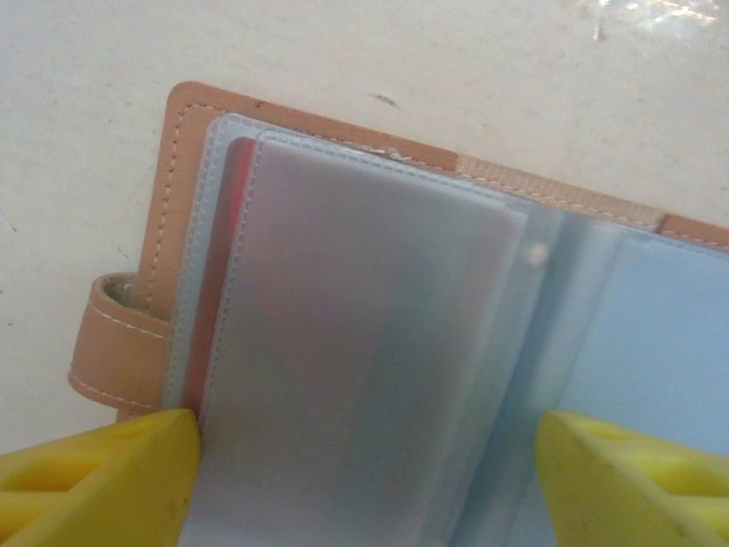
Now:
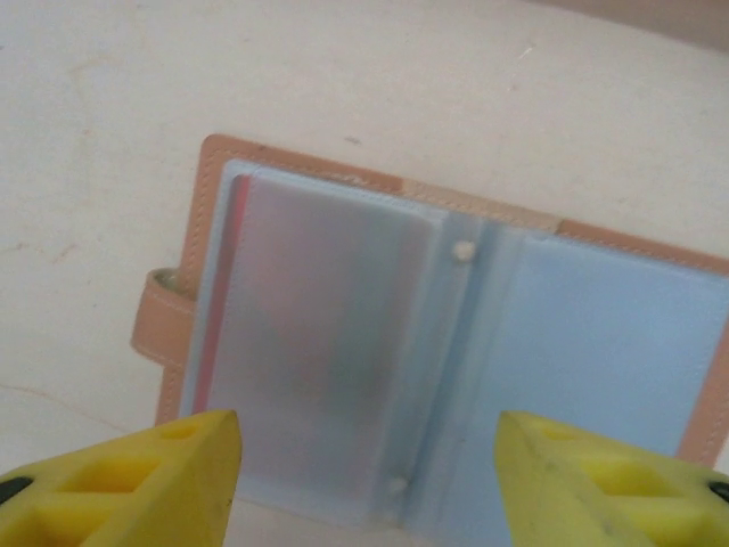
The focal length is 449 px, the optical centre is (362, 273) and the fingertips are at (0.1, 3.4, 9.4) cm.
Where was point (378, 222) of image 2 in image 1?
[431, 212]
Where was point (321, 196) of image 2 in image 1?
[354, 174]
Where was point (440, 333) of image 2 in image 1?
[505, 354]
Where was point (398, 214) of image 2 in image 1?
[457, 201]
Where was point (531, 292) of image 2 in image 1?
[626, 304]
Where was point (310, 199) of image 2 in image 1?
[337, 178]
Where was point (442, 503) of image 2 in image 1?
out of view
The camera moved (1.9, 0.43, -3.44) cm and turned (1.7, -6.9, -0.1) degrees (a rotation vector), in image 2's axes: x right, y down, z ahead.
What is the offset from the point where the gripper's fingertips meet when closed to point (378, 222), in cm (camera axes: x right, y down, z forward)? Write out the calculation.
In image 1: (431, 212)
Lens distortion: small
Corrected for the turn = (431, 212) rotated by (-1.7, 6.9, 0.1) degrees = (487, 224)
Shift in x = 487 - 378 = 109 px
Pixels from centre = 487 - 362 = 125 px
Depth = (focal length * move right - pixels from centre * move ahead) / shift = (449 * 1.9 - 125 * (-3.44)) / 109 = (853.1 - (-430)) / 109 = 1283.1 / 109 = 11.8 cm
Right of the camera = (x - centre x) * depth / focal length = (378 - 362) * 11.8 / 449 = 0.4 cm
Down from the camera = (y - centre y) * depth / focal length = (222 - 273) * 11.8 / 449 = -1.3 cm
Offset = (right, down, depth) - fingertips = (0.4, -1.3, 11.8) - (0.1, 3.4, 9.4) = (0.3, -4.7, 2.4) cm
Is that point where the fingertips would close? no
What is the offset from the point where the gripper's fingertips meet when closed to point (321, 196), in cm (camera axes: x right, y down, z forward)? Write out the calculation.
In image 1: (354, 174)
Lens distortion: small
Corrected for the turn = (354, 174) rotated by (-1.7, 6.9, 0.1) degrees = (408, 187)
Shift in x = 408 - 321 = 87 px
Pixels from centre = 408 - 362 = 46 px
Depth = (focal length * move right - pixels from centre * move ahead) / shift = (449 * 1.9 - 46 * (-3.44)) / 87 = (853.1 - (-158.24)) / 87 = 1011.34 / 87 = 11.6 cm
Right of the camera = (x - centre x) * depth / focal length = (321 - 362) * 11.6 / 449 = -1.1 cm
Down from the camera = (y - centre y) * depth / focal length = (196 - 273) * 11.6 / 449 = -2.0 cm
Offset = (right, down, depth) - fingertips = (-1.1, -2.0, 11.6) - (0.1, 3.4, 9.4) = (-1.2, -5.4, 2.2) cm
Is that point where the fingertips would close? no
